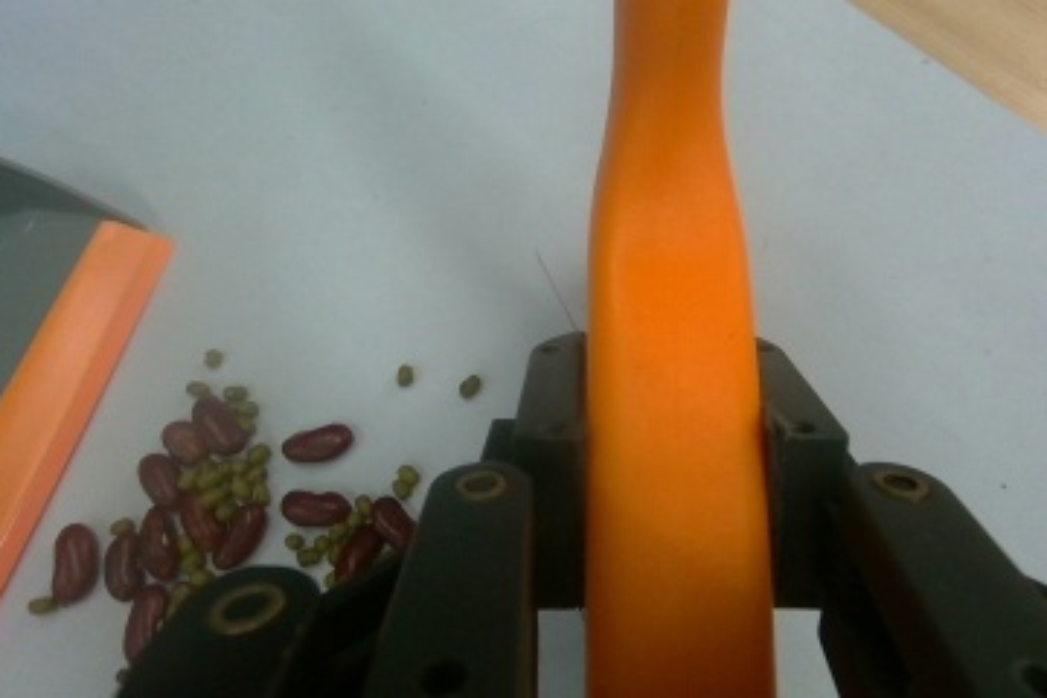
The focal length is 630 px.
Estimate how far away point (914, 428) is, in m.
0.157
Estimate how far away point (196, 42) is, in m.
0.194
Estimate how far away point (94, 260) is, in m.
0.157
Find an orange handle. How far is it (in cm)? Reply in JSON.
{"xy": [679, 559], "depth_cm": 7.5}
